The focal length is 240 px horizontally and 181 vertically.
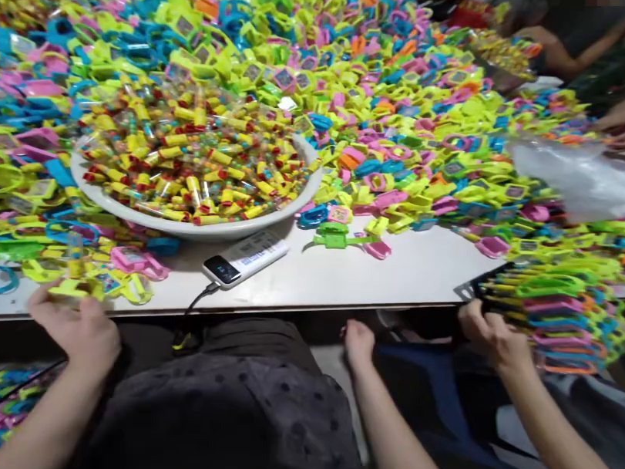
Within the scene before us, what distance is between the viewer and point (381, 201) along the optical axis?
0.545 meters

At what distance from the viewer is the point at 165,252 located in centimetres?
35.7

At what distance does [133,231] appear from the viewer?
1.151ft

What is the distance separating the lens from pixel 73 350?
0.197m

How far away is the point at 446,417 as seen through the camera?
24.84 inches

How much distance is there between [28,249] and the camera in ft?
0.886

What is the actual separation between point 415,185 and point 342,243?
0.713ft

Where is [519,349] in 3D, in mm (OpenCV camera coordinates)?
(316, 239, 419)

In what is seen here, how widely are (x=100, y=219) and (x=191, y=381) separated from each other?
0.366 metres

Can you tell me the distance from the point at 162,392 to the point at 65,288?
0.225m

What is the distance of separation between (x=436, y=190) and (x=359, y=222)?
6.51 inches

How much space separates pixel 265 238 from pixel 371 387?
368 mm

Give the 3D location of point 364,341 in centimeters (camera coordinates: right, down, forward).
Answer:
(9.7, 27.3, 46.6)

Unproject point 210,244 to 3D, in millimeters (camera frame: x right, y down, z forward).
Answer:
(-172, 22, 382)

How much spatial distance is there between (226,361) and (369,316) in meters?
0.787

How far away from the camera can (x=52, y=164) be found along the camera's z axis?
0.938 feet

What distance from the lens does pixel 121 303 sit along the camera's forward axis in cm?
30.6

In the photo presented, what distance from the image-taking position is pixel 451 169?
566 mm
